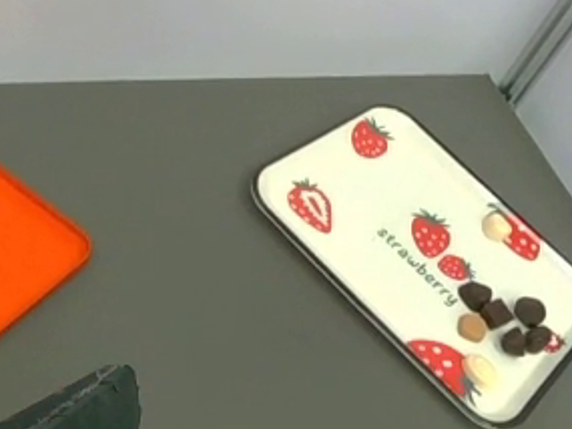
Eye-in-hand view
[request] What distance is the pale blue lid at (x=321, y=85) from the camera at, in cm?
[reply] I can't spot any pale blue lid.
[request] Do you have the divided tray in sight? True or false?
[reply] False.
[request] Give a pixel on any tray, and its distance along the optical axis in cm.
[reply] (x=366, y=211), 82.0 centimeters
[request] By what amount is the surface at (x=462, y=119) deeper than the surface at (x=436, y=233), in cm?
[reply] About 15.1 centimeters.
